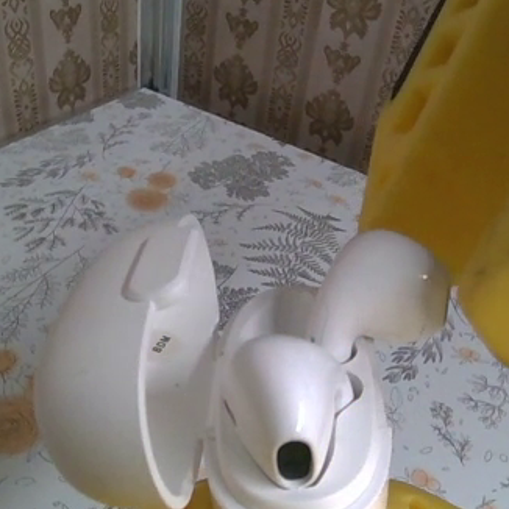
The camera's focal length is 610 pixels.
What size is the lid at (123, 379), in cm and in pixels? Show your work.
Actual size ~ 3.1 cm
Edges: (110, 505), (139, 230)
Size in pixels = sqrt((139 - 110)**2 + (505 - 230)**2) = 277 px
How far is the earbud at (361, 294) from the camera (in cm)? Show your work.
Actual size ~ 1.8 cm
Edges: (313, 310), (446, 268)
Size in pixels = sqrt((446 - 313)**2 + (310 - 268)**2) = 139 px
Depth = focal length * actual size / size in pixels = 610 * 1.8 / 139 = 7.9 cm
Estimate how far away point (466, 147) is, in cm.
9.9
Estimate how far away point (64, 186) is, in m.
0.596
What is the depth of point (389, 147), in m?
0.107
